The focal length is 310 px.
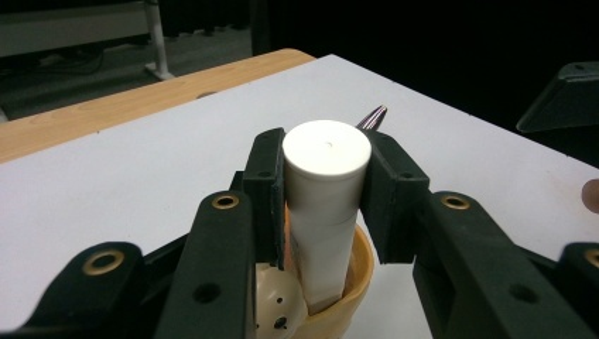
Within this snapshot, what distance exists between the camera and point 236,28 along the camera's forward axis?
8.041ft

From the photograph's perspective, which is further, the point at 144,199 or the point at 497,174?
the point at 497,174

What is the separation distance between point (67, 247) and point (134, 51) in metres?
2.10

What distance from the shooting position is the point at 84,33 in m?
1.38

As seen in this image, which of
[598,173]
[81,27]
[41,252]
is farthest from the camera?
[81,27]

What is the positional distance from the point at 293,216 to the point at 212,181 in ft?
0.63

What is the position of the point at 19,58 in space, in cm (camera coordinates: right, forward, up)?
(-146.7, 159.6, 58.3)

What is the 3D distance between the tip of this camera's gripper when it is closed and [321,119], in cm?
27.8

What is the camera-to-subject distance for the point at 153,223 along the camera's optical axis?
0.23m

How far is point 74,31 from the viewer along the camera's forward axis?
4.433 feet

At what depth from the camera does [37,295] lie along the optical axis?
185mm

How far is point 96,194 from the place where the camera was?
248 mm

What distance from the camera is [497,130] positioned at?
412mm

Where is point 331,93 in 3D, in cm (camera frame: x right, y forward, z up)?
(4.5, 43.2, 10.7)

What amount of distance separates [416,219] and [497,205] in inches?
10.89

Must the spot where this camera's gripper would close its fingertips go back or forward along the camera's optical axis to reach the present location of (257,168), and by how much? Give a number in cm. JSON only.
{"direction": "back", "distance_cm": 2.7}

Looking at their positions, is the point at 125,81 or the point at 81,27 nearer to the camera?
the point at 81,27

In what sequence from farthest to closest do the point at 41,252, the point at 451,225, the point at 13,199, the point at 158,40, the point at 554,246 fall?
1. the point at 158,40
2. the point at 554,246
3. the point at 13,199
4. the point at 41,252
5. the point at 451,225

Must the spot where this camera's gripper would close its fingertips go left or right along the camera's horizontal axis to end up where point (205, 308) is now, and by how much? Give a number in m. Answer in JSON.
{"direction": "left", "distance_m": 0.019}

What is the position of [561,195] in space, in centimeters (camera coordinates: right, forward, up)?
(27.8, 32.3, -2.7)

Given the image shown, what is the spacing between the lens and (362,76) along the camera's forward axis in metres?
0.49

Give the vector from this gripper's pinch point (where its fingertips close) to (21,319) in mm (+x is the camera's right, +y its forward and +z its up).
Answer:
(-163, 67, -90)

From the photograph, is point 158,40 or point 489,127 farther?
point 158,40

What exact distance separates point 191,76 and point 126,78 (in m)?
1.48

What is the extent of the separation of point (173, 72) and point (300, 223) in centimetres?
188.9

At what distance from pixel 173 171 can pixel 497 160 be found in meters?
0.36

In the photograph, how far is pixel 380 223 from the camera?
84mm
